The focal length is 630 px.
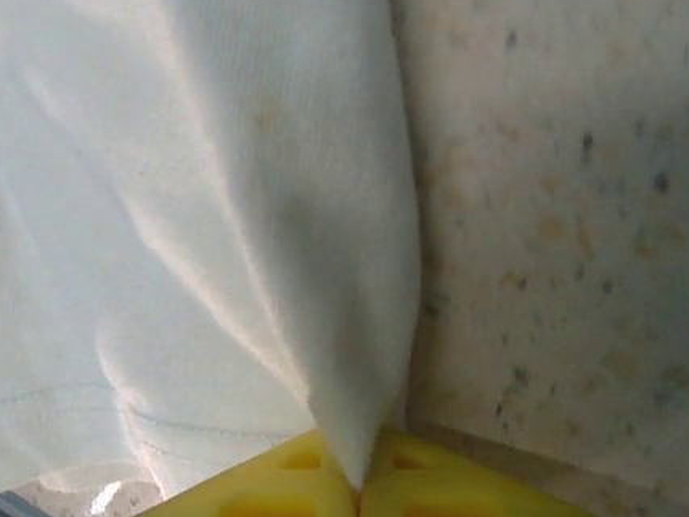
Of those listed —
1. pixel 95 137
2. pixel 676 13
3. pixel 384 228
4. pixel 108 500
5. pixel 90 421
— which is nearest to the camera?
pixel 676 13

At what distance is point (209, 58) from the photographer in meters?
0.08

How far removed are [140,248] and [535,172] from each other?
0.239 ft

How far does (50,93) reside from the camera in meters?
0.11

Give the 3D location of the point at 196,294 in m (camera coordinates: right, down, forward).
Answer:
(-0.025, 0.006, 0.107)

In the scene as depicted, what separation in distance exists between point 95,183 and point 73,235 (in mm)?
15

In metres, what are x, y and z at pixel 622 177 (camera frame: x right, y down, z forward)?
(0.029, -0.008, 0.065)

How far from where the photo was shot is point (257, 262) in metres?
0.09

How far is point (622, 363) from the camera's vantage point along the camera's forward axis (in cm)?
7.4

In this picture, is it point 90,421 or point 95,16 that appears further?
point 90,421

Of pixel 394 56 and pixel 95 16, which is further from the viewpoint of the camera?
pixel 95 16

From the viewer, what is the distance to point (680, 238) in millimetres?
64

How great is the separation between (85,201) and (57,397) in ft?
0.18

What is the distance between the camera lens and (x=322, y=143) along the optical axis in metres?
0.08

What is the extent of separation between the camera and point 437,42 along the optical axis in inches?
2.72

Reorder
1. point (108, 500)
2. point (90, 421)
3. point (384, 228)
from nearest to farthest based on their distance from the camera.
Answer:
point (384, 228), point (90, 421), point (108, 500)

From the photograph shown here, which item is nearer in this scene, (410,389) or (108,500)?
(410,389)

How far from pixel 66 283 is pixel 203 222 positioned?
0.05m

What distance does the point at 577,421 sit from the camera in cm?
8.1

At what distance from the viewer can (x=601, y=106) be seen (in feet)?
0.21

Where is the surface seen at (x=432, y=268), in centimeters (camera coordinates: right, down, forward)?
(1.2, 0.1, 8.4)

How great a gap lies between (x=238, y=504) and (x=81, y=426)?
3.54 inches
